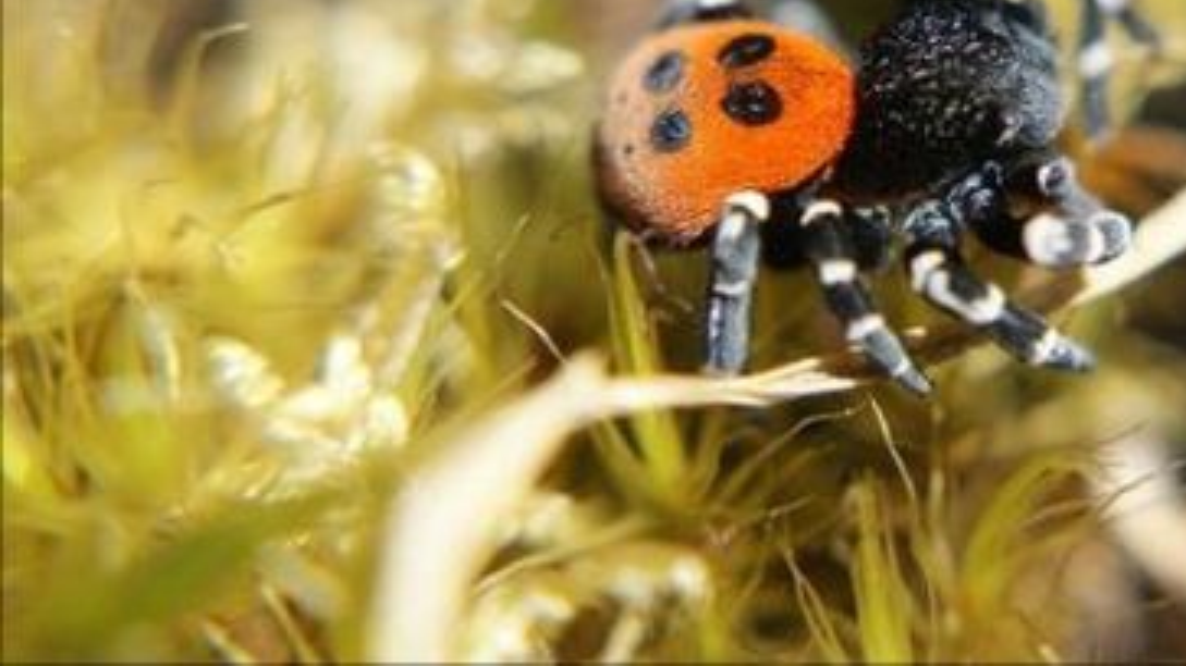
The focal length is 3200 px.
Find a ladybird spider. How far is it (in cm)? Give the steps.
Location: (877, 138)
Edge pixels: (609, 204), (1151, 40)
Size in pixels = √((1151 − 609)² + (204 − 40)²) = 566 px
Actual size ≈ 1.1 cm
Depth = focal length × actual size ÷ size in pixels = 3200 × 1.1 ÷ 566 = 6.2 cm
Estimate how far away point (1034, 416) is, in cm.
6.3
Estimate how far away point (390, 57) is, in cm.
6.8
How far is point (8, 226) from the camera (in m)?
0.059
